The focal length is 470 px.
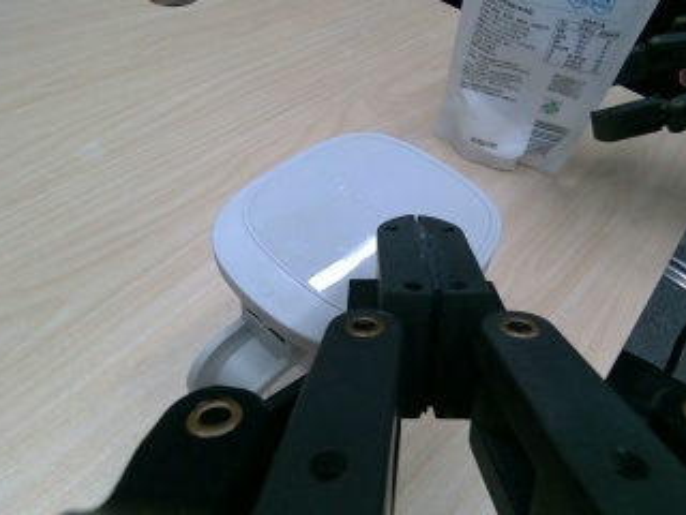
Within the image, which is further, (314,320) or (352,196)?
(352,196)

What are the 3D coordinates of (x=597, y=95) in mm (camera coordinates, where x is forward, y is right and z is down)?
(292, 168, -107)

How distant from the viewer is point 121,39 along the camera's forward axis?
42.7 cm

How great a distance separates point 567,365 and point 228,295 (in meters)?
0.22

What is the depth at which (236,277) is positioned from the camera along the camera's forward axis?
13.0cm

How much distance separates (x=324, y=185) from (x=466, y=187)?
49 millimetres

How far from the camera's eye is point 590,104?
29.9 cm

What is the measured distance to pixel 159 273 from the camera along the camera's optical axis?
270 millimetres

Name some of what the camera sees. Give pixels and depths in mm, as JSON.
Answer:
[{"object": "pouch", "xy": [537, 76], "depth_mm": 298}, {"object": "box", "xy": [354, 209], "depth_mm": 149}]

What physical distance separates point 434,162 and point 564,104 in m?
0.20

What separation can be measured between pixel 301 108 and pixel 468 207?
0.26 m

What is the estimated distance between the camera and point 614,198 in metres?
0.34

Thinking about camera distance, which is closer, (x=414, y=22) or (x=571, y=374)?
(x=571, y=374)

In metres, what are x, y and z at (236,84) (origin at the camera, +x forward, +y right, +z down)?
(0.396, -0.087, -0.144)

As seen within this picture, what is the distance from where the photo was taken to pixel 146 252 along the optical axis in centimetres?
27.9

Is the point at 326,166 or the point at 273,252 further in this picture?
the point at 326,166

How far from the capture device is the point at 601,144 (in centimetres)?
38.5

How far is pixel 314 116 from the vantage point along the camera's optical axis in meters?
0.38
